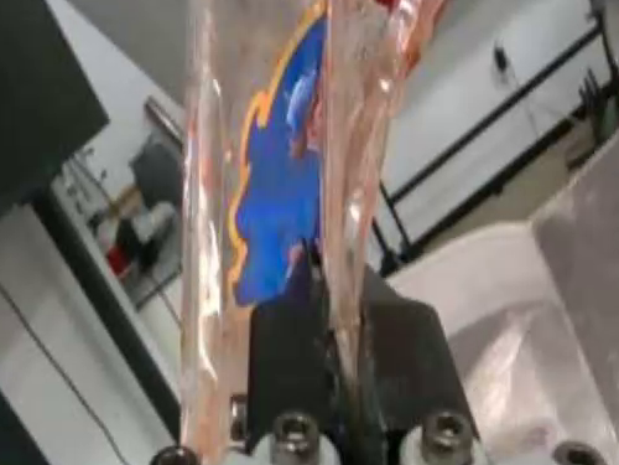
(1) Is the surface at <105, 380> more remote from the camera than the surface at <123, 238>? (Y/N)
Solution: N.
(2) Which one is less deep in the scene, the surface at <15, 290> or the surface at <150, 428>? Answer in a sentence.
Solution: The surface at <15, 290> is the nearer one.
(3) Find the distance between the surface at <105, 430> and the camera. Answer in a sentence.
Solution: The camera is 3.8 ft from the surface at <105, 430>.
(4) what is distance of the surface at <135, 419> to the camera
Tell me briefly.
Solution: Roughly 4.2 ft from the viewpoint.
